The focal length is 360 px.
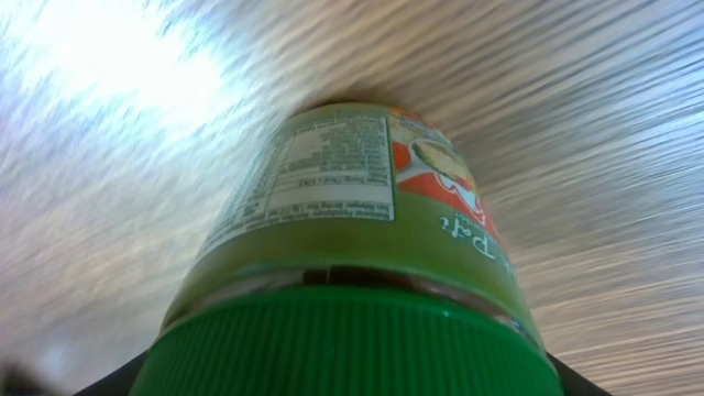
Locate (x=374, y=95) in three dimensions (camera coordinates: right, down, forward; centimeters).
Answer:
(0.7, -2.6, 9.2)

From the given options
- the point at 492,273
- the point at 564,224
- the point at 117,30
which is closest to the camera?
the point at 492,273

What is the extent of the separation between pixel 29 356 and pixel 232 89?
0.212 metres

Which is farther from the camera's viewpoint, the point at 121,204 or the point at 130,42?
the point at 121,204

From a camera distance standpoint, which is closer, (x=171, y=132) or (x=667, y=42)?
(x=667, y=42)

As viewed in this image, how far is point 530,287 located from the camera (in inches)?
5.11

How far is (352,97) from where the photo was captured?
9.3 cm

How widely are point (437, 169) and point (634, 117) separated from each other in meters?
0.055

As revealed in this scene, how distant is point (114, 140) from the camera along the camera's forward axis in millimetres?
107

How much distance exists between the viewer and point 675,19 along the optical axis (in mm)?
76

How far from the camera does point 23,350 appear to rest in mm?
191

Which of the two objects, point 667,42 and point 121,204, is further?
point 121,204

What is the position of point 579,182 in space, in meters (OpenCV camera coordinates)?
(0.066, -0.004, 0.102)

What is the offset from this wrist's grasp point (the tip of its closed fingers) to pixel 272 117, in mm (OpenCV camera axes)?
(-21, -57, 3)

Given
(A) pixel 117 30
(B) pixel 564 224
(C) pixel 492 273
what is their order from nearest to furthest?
(C) pixel 492 273
(A) pixel 117 30
(B) pixel 564 224

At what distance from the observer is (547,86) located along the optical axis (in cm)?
8.7

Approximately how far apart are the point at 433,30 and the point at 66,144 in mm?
113

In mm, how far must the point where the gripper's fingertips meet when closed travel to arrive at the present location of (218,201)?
59

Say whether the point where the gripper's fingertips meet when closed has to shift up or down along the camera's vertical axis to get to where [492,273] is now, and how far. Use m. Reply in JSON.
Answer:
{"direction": "up", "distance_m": 0.021}

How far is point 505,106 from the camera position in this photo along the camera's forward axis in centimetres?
9.1

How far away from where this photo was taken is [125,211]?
124mm

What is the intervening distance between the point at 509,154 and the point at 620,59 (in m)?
0.032

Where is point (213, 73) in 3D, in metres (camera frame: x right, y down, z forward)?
(-0.035, -0.032, 0.092)

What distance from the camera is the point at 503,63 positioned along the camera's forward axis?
0.278 feet

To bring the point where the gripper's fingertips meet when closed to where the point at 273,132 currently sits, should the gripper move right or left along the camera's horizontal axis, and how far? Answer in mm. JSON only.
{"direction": "left", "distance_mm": 21}

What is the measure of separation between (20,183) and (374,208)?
0.129 m
